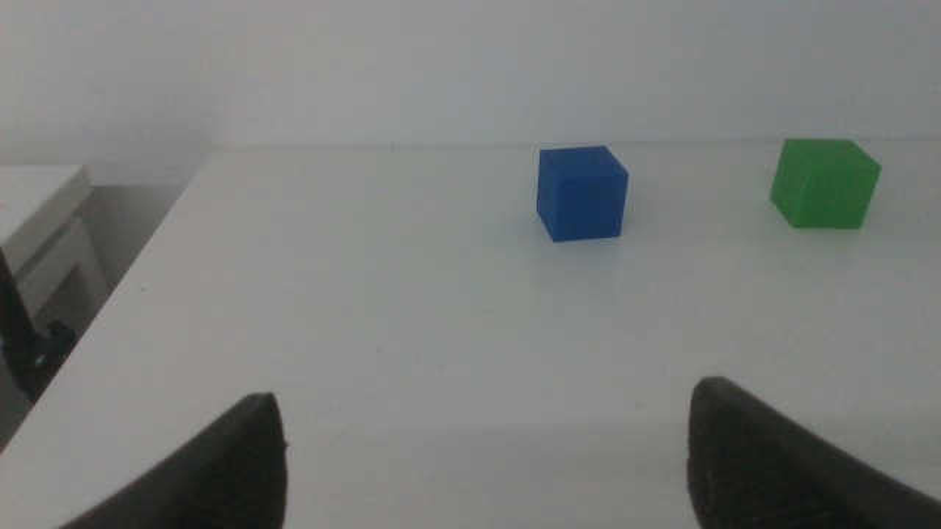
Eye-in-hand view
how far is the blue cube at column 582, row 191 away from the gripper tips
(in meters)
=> Close to 0.360 meters.
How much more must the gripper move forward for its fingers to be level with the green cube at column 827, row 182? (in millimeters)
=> About 365 millimeters along the axis.
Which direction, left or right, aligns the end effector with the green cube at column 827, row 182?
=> Right, as far as I can tell.
